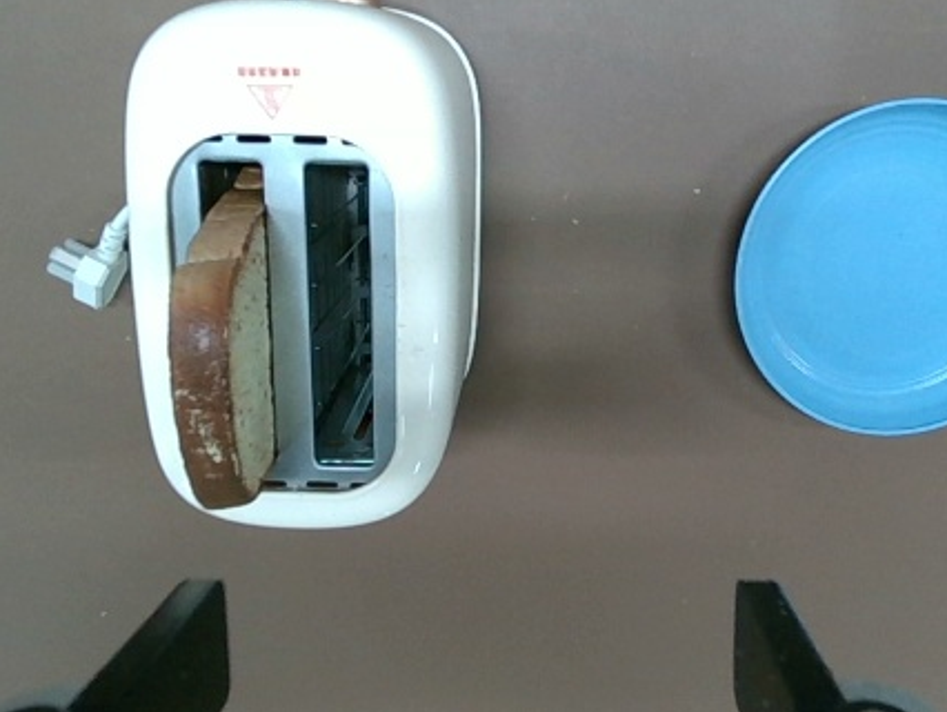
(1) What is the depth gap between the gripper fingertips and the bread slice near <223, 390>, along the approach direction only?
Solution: Estimated 12.2 centimetres.
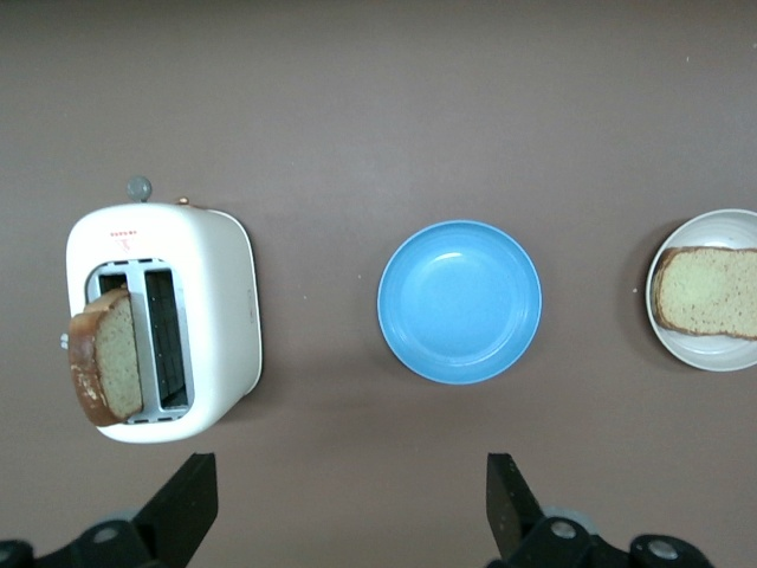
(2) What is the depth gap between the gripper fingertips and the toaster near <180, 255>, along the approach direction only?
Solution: Estimated 25.0 centimetres.
